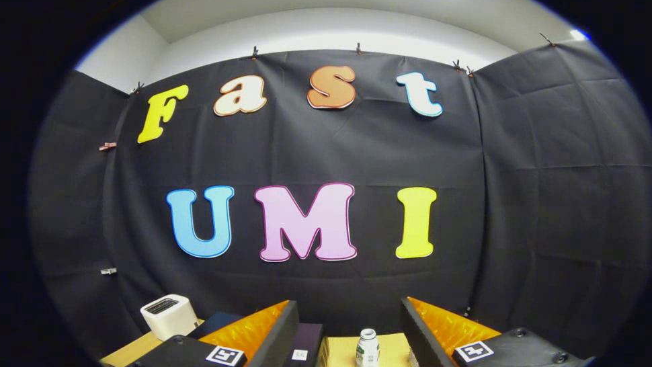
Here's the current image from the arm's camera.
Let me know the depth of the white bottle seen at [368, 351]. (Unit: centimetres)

Approx. 34.2 cm.

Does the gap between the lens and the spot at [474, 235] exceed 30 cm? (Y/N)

Y.

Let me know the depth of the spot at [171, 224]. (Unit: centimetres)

Approx. 73.3 cm.

